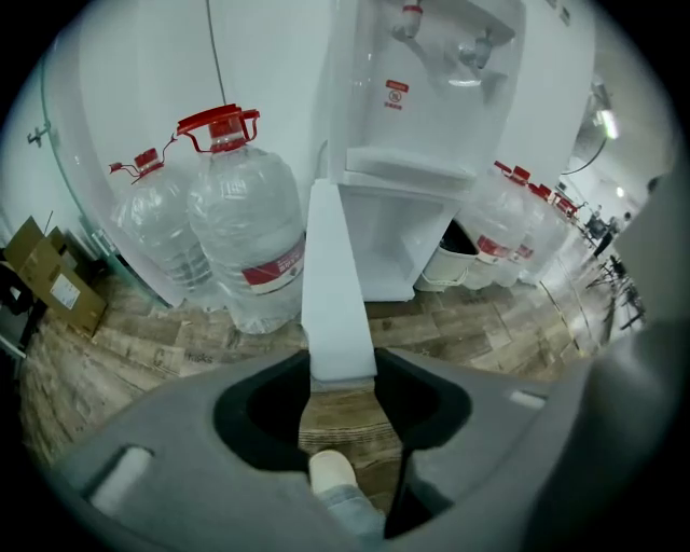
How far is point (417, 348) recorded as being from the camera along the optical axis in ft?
1.515

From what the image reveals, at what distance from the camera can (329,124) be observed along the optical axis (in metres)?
0.181

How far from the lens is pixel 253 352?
0.422 meters

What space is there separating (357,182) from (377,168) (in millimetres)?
41

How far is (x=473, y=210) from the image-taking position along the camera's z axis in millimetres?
478

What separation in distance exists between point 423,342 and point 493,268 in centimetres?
43.4

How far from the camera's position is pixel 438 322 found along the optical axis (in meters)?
0.522

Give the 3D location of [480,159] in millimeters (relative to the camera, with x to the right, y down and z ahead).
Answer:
(242, -206, 206)

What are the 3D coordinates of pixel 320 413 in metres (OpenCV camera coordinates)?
(-0.064, 0.360, 0.338)

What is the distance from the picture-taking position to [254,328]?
1.471ft

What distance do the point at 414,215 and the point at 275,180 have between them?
365 millimetres

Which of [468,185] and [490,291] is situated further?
[490,291]

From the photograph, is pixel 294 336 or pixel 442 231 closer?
pixel 442 231

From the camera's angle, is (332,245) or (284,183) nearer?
(332,245)

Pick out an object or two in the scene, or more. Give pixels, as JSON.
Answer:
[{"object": "white cabinet door", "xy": [336, 279]}, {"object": "water dispenser", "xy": [430, 108]}]

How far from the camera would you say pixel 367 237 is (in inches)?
22.27

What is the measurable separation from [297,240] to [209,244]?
181mm

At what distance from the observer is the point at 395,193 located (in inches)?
10.54
